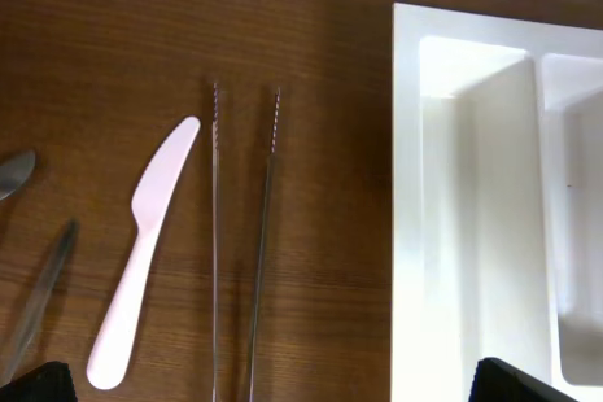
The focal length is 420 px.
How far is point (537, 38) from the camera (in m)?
0.26
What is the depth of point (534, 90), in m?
0.25
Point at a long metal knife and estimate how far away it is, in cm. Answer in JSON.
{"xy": [39, 296], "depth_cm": 24.6}
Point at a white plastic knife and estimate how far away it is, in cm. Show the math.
Pixel: (154, 188)
Opposite edges: (98, 388), (176, 127)
Span in the image = √((176 - 98)² + (388 - 127)²) = 272 px
Physical span ≈ 16.4 cm
Depth = focal length × physical span / span in the image = 420 × 16.4 / 272 = 25.3 cm
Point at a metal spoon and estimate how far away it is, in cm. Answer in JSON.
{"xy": [13, 170], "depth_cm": 25.6}
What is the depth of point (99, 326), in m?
0.25
